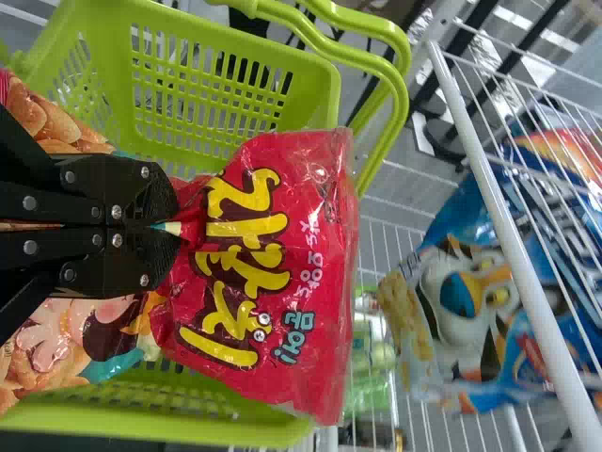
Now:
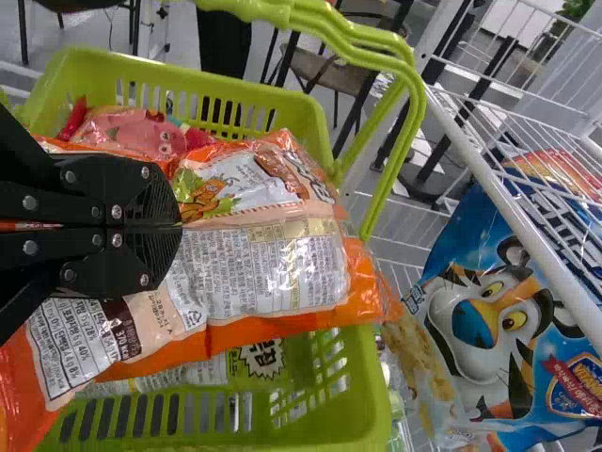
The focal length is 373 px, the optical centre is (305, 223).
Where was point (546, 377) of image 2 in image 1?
[516, 350]
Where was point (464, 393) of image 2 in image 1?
[441, 356]
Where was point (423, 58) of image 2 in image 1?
[443, 24]
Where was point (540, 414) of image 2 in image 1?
[505, 382]
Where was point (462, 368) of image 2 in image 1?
[443, 334]
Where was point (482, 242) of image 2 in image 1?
[480, 218]
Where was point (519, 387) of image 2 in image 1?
[491, 356]
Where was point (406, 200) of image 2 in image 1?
[430, 159]
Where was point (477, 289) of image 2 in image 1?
[468, 263]
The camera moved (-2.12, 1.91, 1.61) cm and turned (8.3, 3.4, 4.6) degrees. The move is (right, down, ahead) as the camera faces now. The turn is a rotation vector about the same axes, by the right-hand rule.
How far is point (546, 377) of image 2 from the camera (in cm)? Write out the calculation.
In image 1: (516, 350)
Lens distortion: small
Corrected for the turn = (516, 350) rotated by (-8.3, -3.4, -4.6) degrees = (511, 391)
Shift in x = 511 - 546 = -35 px
Pixels from centre = 511 - 305 = 206 px
Depth = (focal length * move right - pixels from centre * move ahead) / shift = (373 * (-2.12) - 206 * 1.61) / (-35) = (-790.76 - 331.66) / (-35) = -1122.42 / (-35) = 32.1 cm
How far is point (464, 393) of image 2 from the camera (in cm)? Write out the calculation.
In image 1: (441, 356)
Lens distortion: small
Corrected for the turn = (441, 356) rotated by (-8.3, -3.4, -4.6) degrees = (437, 406)
Shift in x = 437 - 464 = -27 px
Pixels from centre = 437 - 305 = 132 px
Depth = (focal length * move right - pixels from centre * move ahead) / shift = (373 * (-2.12) - 132 * 1.61) / (-27) = (-790.76 - 212.52) / (-27) = -1003.28 / (-27) = 37.2 cm
